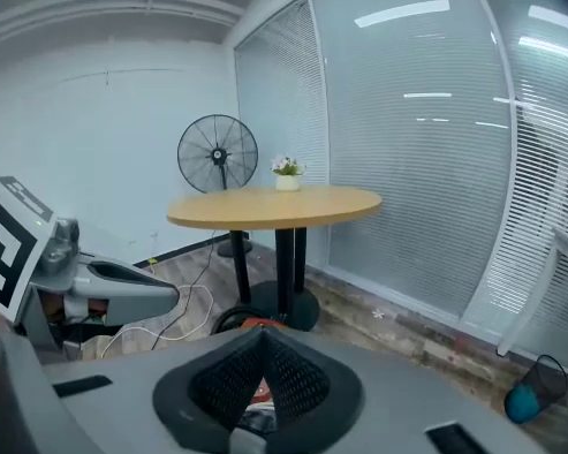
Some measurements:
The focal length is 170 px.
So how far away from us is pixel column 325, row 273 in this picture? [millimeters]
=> 1484
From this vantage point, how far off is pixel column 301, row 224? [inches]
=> 16.1
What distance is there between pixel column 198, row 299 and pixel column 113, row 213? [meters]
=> 1.206
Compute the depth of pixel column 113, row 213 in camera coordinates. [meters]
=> 1.207
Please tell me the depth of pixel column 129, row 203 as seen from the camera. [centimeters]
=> 130.4
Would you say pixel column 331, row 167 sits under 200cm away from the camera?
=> Yes
